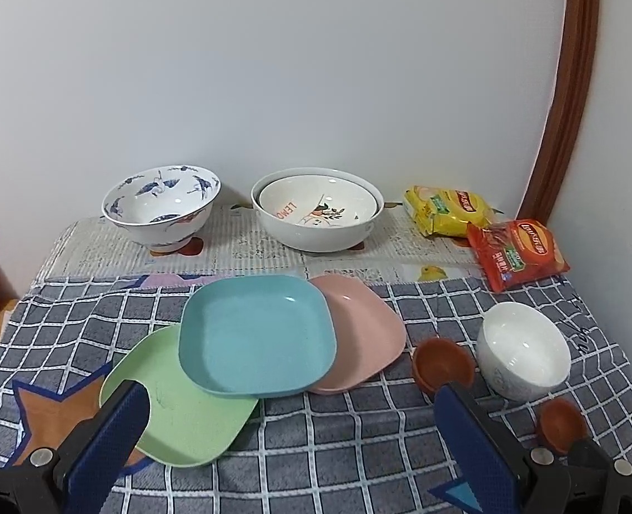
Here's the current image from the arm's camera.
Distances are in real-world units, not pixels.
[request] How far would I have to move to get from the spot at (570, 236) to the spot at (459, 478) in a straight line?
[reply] about 62.4 cm
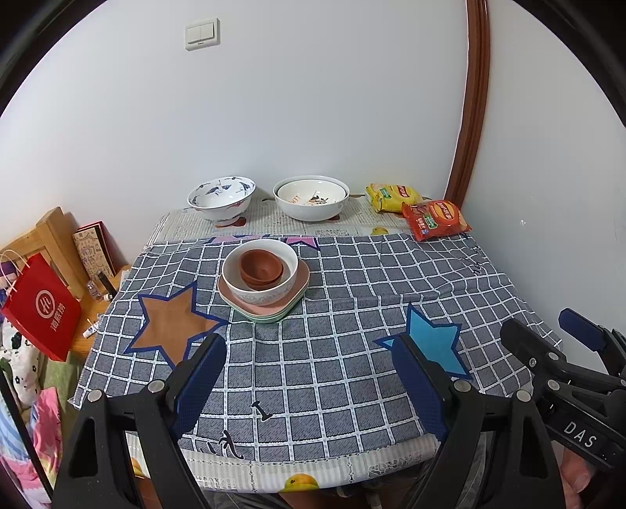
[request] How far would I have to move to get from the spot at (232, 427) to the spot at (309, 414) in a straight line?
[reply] about 10.4 cm
